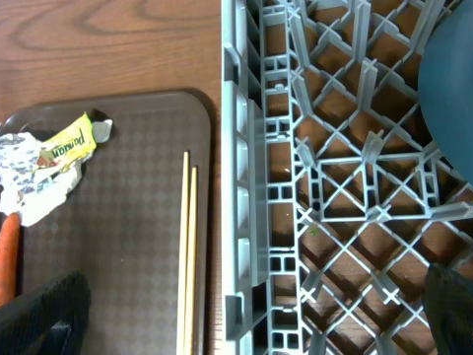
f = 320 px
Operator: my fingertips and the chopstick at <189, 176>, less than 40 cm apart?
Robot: Yes
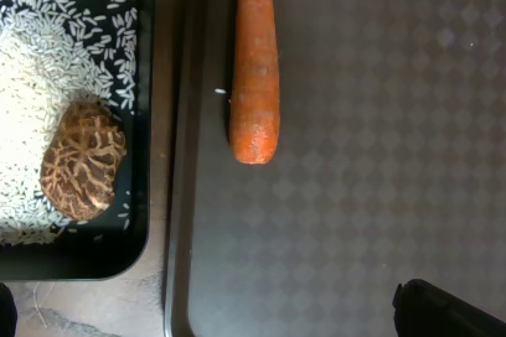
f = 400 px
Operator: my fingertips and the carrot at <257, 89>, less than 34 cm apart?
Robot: Yes
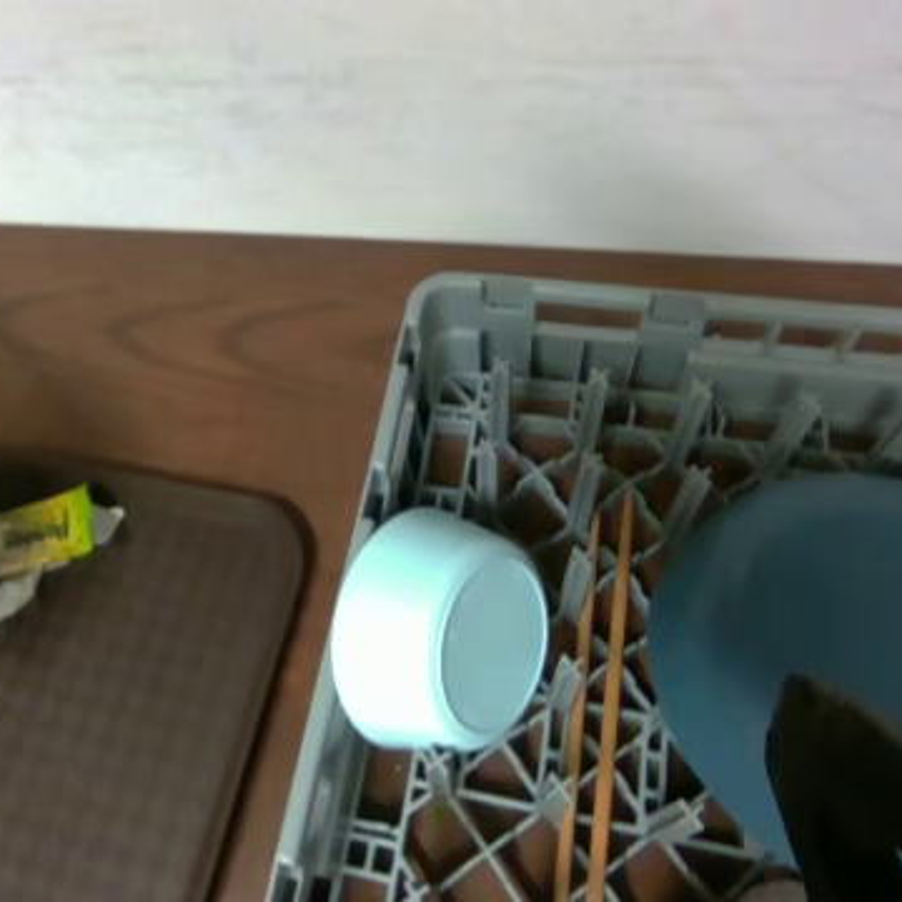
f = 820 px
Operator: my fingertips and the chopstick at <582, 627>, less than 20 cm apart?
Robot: No
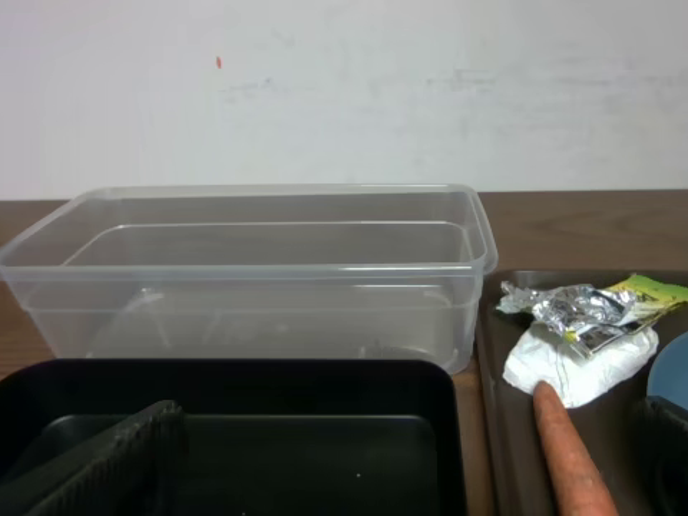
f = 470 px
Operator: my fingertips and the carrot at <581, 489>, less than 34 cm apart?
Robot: Yes
